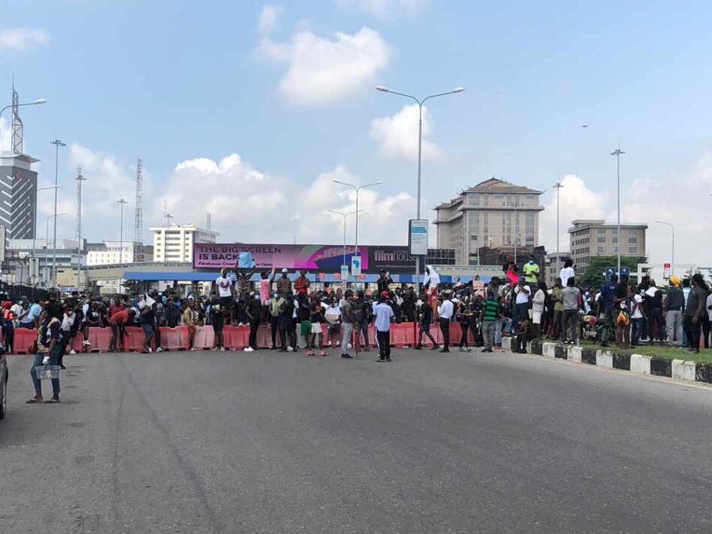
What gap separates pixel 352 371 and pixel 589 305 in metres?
11.2

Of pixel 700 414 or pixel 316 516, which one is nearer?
pixel 316 516

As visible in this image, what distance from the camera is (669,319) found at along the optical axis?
2010 centimetres

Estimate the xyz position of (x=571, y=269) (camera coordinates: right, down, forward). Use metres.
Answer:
(5.70, 0.08, 20.39)

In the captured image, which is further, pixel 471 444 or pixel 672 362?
pixel 672 362

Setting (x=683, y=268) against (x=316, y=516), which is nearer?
(x=316, y=516)

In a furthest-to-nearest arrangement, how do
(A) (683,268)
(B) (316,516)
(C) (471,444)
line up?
(A) (683,268) → (C) (471,444) → (B) (316,516)

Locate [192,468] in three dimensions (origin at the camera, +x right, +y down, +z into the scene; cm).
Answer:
(-152, 187, 715)

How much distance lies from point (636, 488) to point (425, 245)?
25835mm

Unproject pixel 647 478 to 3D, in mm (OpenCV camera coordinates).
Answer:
(2532, 1831, 6703)

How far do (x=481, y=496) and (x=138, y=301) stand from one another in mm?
19897

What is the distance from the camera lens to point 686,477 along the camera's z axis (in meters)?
6.71

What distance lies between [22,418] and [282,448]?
14.7 ft

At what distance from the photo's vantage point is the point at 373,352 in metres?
21.9

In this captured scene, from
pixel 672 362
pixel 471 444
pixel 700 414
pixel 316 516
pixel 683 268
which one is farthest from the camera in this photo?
pixel 683 268

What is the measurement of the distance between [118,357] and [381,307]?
293 inches

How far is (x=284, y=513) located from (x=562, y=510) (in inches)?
80.8

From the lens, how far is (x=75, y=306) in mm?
18540

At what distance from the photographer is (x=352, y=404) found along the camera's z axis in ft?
37.2

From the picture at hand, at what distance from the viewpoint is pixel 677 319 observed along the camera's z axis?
65.6 feet

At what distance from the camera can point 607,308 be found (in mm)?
19589

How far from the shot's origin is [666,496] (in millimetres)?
6070

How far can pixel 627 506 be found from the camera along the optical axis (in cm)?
580
